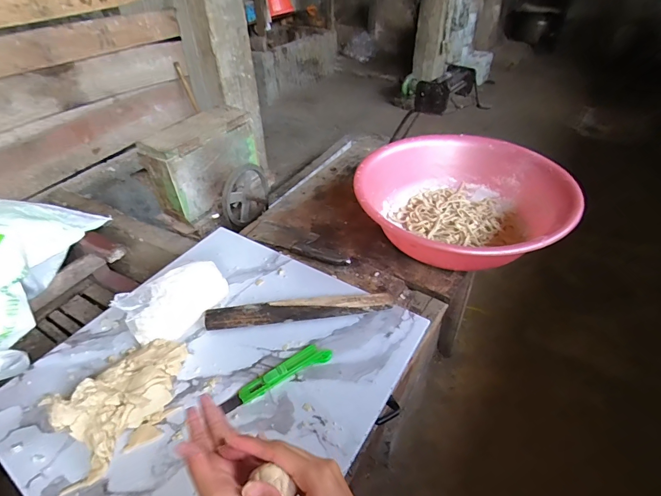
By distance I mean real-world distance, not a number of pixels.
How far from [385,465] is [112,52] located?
6.302 ft

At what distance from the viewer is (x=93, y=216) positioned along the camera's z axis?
3.751 feet

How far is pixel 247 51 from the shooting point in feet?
6.009

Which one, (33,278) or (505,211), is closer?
(505,211)

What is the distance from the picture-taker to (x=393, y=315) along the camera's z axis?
1.980ft

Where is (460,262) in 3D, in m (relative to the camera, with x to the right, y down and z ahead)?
(0.221, 0.025, 0.619)

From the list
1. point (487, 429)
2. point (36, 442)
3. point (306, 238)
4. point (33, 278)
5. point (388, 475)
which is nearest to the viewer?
point (36, 442)

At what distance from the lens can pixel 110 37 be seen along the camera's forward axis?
1511mm

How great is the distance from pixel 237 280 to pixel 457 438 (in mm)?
1086

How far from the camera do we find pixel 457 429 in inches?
53.16

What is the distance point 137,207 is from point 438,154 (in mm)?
1533

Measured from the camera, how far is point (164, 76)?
176.2cm

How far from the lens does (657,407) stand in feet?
4.266

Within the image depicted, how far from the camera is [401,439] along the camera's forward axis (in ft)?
4.004

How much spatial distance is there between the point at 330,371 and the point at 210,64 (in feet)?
5.685

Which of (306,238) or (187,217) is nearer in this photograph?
(306,238)

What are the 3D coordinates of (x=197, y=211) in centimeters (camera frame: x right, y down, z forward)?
(-41.1, -11.1, 112.1)

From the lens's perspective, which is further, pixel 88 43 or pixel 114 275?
pixel 88 43

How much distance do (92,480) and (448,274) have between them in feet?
1.995

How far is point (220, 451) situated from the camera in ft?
1.005

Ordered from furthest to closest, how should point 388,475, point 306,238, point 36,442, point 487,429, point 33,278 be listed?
1. point 487,429
2. point 388,475
3. point 33,278
4. point 306,238
5. point 36,442

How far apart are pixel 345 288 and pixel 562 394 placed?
121.8 centimetres

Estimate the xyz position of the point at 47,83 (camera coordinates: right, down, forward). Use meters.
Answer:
(-1.055, -0.612, 1.355)
